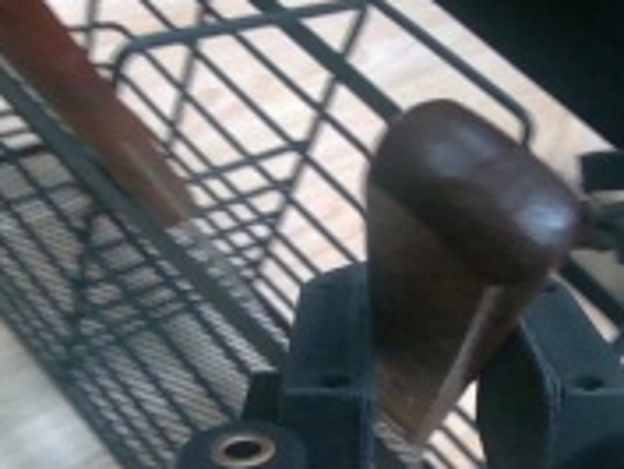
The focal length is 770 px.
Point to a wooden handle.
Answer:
(456, 262)

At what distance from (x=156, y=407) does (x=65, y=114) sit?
162mm

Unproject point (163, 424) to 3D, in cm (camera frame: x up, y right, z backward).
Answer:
(-6.6, -5.1, -26.5)

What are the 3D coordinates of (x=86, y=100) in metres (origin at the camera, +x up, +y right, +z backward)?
(0.021, -0.036, -0.127)

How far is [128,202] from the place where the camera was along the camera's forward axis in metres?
0.160

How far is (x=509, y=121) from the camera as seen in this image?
19.19 inches

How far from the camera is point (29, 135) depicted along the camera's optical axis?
0.340m

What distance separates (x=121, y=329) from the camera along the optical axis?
0.286 m

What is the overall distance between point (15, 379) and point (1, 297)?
3.3cm

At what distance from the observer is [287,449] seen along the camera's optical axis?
0.070 metres

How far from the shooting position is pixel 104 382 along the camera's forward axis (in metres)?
0.270

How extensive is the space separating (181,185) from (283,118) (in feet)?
0.819

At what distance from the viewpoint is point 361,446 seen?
0.251ft

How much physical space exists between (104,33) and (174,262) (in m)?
0.292

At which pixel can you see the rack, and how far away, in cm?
(47, 262), 29.6 cm

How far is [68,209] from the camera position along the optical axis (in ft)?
1.044
